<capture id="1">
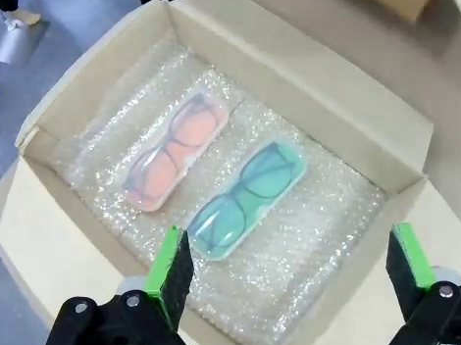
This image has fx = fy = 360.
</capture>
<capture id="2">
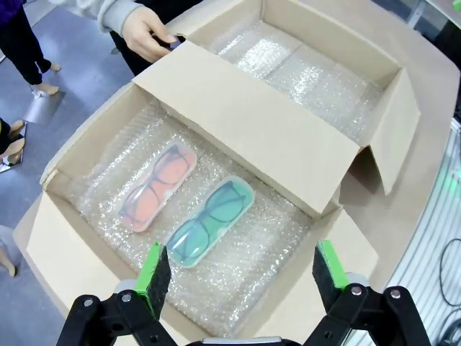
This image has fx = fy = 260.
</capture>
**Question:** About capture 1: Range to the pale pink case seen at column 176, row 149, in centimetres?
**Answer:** 43.3 cm

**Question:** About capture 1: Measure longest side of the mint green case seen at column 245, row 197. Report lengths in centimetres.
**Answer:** 15.7 cm

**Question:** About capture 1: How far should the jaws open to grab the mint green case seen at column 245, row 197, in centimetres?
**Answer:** 5.0 cm

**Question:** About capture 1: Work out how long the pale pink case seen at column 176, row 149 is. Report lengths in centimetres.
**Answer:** 16.8 cm

